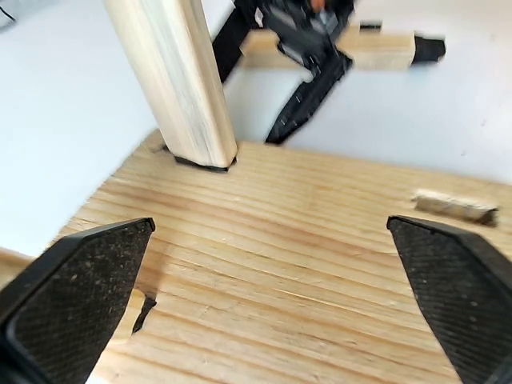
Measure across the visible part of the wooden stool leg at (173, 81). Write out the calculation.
Real size: about 3.6 cm
Edges: (143, 89), (217, 71)
Size in pixels = sqrt((217 - 143)^2 + (89 - 71)^2) = 76 px
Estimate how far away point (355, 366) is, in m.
0.086
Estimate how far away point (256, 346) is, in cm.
9.1
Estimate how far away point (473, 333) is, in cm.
5.6
